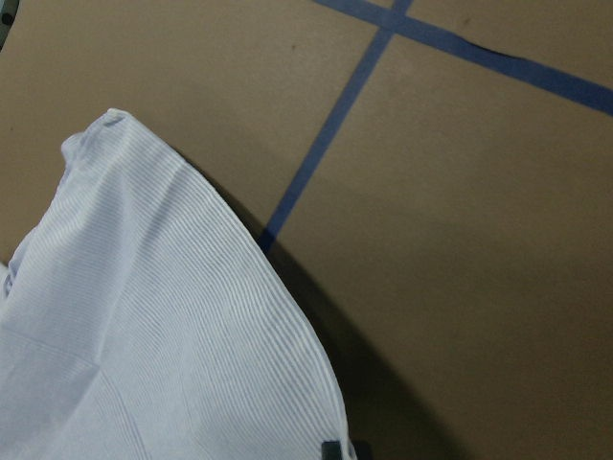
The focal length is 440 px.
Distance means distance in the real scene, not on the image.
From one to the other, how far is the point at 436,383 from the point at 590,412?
0.060m

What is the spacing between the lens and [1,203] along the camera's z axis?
0.416 meters

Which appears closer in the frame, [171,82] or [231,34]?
[231,34]

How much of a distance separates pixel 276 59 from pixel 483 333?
0.630ft

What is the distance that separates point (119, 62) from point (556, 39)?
0.997 feet

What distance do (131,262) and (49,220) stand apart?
0.099 metres

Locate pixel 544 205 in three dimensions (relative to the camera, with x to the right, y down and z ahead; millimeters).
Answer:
(100, -10, 187)

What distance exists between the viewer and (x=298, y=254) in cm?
24.5

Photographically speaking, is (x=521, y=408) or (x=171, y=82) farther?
(x=171, y=82)

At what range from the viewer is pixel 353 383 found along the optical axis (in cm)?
22.1

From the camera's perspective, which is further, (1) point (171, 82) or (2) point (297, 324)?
(1) point (171, 82)

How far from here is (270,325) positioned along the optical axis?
212 mm

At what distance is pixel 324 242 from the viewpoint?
0.238 m

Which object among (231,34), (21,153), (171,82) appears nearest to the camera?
(231,34)

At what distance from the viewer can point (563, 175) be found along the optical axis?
185mm

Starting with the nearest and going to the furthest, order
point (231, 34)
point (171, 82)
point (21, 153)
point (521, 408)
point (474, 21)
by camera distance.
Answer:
1. point (521, 408)
2. point (474, 21)
3. point (231, 34)
4. point (171, 82)
5. point (21, 153)

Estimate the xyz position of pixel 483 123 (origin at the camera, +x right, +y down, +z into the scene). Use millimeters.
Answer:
(81, -48, 203)

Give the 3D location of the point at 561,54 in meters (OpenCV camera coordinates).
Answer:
(0.109, -0.075, 0.190)

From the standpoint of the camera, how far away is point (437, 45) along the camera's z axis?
219 millimetres

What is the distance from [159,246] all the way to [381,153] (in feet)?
0.489

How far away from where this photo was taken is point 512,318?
0.618ft

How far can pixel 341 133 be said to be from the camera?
9.47 inches

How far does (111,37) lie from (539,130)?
12.88 inches
